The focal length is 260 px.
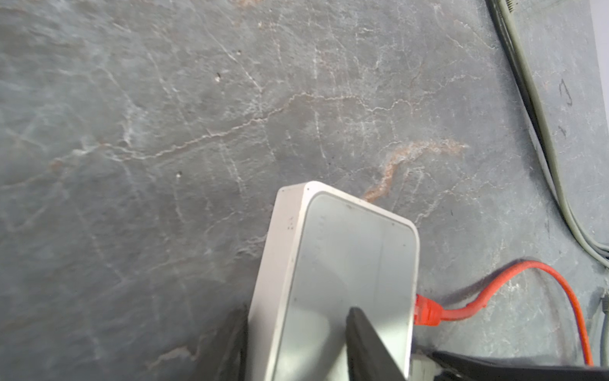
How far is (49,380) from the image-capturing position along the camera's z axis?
2.78 inches

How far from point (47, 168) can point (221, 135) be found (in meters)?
0.053

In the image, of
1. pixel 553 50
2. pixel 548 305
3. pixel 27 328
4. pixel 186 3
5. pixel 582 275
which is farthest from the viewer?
pixel 553 50

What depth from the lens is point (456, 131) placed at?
0.199 m

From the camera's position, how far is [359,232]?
10.4 cm

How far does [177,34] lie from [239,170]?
5.3 centimetres

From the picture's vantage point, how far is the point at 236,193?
0.338 feet

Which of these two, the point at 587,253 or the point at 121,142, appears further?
the point at 587,253

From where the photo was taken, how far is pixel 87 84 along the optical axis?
7.8 cm

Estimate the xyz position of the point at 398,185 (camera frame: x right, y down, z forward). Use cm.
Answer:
(5.5, -0.3, 15.8)

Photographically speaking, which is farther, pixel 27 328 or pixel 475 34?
pixel 475 34

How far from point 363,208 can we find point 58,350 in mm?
106

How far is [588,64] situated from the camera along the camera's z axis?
1.495 ft

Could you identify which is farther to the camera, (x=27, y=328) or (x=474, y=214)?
(x=474, y=214)

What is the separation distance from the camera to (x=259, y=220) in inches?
4.24

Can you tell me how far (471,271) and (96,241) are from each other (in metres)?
0.220

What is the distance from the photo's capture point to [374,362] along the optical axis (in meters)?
0.071

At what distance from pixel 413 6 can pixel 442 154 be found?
0.099m

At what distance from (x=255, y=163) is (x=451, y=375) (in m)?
0.148

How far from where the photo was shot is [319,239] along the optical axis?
9.4 cm

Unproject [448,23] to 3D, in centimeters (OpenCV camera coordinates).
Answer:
(11.4, -12.4, 20.7)

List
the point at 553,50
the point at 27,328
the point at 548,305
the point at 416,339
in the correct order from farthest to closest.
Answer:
the point at 553,50 > the point at 548,305 > the point at 416,339 > the point at 27,328

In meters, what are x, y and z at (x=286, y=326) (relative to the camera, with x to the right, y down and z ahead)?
(-0.006, 0.040, 0.085)
